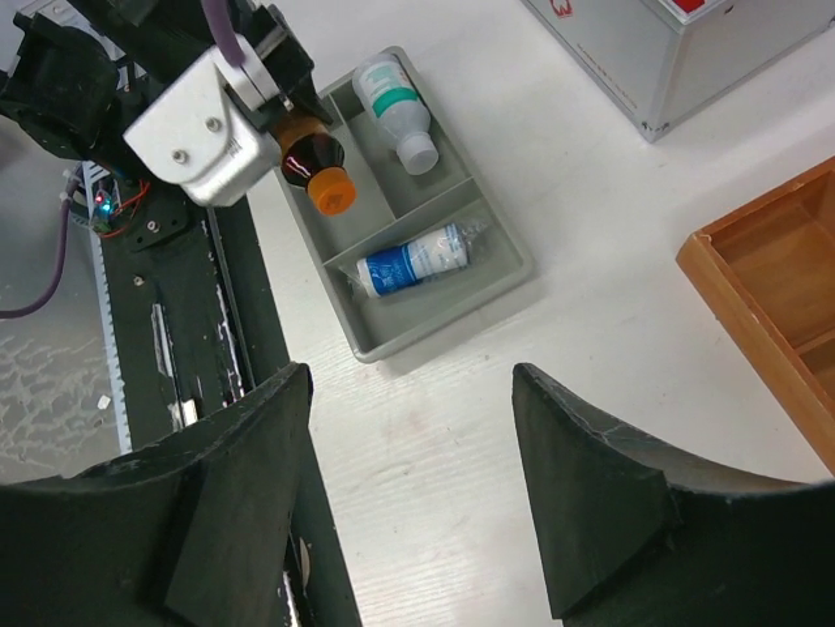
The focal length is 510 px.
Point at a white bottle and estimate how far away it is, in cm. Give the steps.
Location: (384, 88)
Edge pixels: (368, 61), (431, 168)
Apparent size = √((431 - 368)² + (168 - 61)²) = 124 px
Real size ≈ 10.2 cm
Depth = focal length · real size / apparent size = 510 · 10.2 / 124 = 42.0 cm
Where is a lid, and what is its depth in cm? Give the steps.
Location: (332, 190)
Edge pixels: (320, 173), (345, 210)
Apparent size = √((345 - 320)² + (210 - 173)²) = 45 px
Real size ≈ 2.8 cm
Depth = focal length · real size / apparent size = 510 · 2.8 / 45 = 31.7 cm
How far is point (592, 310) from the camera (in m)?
0.362
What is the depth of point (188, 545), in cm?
6.9
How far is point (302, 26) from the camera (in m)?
0.500
